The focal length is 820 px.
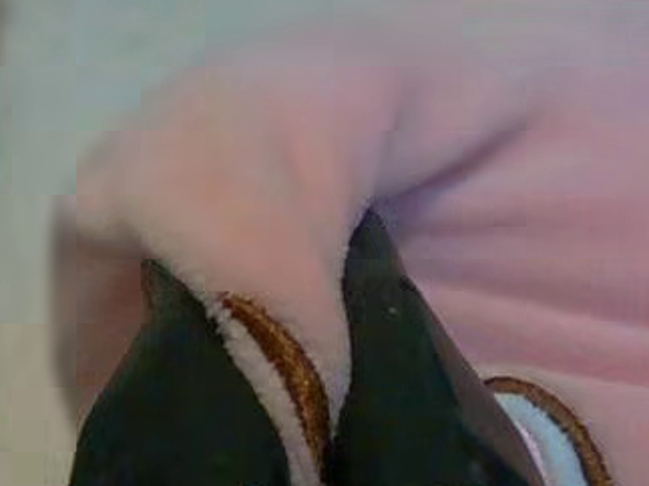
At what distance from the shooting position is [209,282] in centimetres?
6.9

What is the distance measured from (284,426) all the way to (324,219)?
21mm

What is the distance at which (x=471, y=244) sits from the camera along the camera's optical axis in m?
0.11

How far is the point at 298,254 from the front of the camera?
0.235 feet

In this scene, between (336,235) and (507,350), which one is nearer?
(336,235)

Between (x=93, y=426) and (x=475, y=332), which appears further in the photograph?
(x=475, y=332)

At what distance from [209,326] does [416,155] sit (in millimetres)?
45

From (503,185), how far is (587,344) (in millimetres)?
22

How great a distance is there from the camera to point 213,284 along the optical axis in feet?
0.23

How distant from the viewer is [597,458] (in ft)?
0.31

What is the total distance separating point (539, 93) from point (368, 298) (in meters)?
0.06

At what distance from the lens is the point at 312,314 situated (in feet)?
0.22

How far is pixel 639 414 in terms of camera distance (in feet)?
0.33

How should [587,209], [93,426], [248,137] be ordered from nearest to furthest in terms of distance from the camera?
[93,426] → [248,137] → [587,209]

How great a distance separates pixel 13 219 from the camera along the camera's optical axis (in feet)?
1.71

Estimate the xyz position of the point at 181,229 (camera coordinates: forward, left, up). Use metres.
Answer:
(0.073, 0.013, 0.001)

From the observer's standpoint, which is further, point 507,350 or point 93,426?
point 507,350

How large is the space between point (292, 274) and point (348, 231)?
0.01 metres

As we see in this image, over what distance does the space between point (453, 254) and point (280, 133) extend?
0.03m

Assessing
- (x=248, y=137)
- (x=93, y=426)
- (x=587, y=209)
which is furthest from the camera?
(x=587, y=209)

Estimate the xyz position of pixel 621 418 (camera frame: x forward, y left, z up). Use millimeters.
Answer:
(99, -33, -19)

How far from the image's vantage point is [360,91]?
9.5 cm

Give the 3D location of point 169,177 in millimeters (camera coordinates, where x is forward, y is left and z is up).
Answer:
(81, 15, 6)
